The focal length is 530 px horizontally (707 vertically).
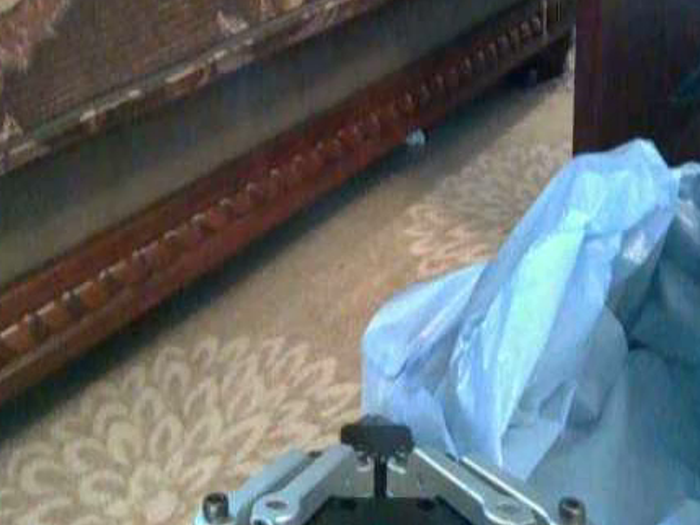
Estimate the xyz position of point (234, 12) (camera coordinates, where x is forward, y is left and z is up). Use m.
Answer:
(0.553, 0.121, 0.196)

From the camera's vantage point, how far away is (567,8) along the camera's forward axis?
3.707ft

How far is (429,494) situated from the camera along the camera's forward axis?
15.6 centimetres

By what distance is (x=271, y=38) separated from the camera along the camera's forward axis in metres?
0.60

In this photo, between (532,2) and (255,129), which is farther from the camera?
(532,2)

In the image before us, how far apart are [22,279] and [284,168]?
1.075 ft

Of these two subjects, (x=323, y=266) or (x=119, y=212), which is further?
(x=323, y=266)

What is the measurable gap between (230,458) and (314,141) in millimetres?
358

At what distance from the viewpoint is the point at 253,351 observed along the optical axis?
66.5 centimetres

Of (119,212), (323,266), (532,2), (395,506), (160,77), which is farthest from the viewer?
(532,2)

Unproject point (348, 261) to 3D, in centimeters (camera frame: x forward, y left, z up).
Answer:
(78.9, 0.2, 0.1)

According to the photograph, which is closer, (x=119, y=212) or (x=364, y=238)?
(x=119, y=212)

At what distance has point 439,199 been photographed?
88.2cm

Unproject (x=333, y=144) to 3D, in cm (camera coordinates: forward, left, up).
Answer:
(77.9, 2.4, 13.0)

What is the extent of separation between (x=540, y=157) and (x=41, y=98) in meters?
0.77

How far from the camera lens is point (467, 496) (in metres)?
0.14

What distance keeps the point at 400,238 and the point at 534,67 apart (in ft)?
1.89

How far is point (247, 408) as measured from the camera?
0.60 m

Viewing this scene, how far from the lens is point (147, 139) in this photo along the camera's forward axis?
597 millimetres

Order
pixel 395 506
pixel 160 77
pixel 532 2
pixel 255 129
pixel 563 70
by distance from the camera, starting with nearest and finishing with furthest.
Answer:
pixel 395 506 → pixel 160 77 → pixel 255 129 → pixel 532 2 → pixel 563 70

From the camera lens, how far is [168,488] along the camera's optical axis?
0.53m

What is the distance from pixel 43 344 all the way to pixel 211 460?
0.20 metres

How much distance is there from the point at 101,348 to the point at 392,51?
21.09 inches
